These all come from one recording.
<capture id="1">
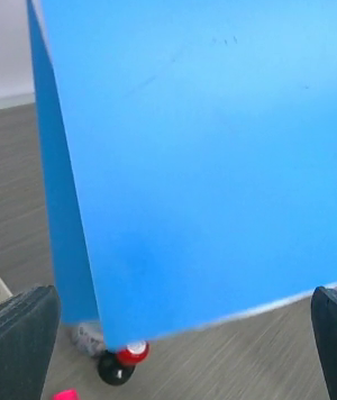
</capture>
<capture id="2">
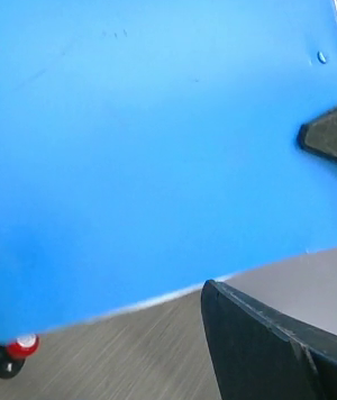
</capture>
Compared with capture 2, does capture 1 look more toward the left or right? Left
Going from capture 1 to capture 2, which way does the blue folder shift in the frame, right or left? Left
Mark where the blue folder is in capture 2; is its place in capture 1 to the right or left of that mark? Right
